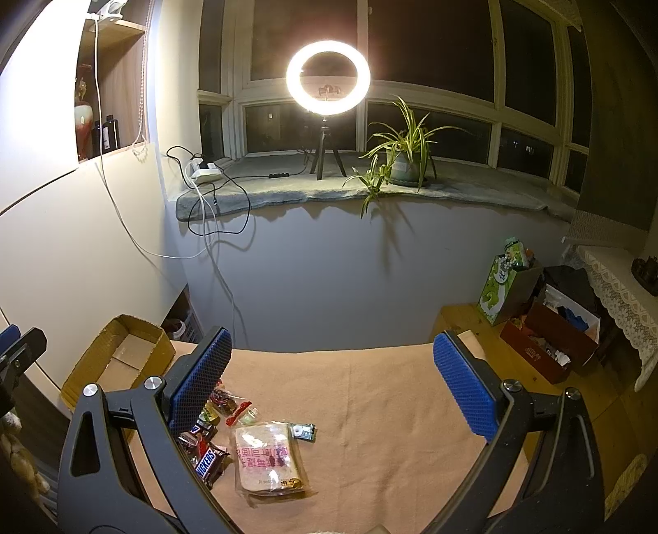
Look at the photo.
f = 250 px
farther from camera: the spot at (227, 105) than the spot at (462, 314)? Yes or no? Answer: Yes
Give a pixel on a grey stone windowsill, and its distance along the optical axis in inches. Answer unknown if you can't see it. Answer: (452, 187), 28.2 inches
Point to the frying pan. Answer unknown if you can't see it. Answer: unknown
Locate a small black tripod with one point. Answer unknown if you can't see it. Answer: (321, 143)
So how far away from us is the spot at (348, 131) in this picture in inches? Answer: Approximately 48.0 inches
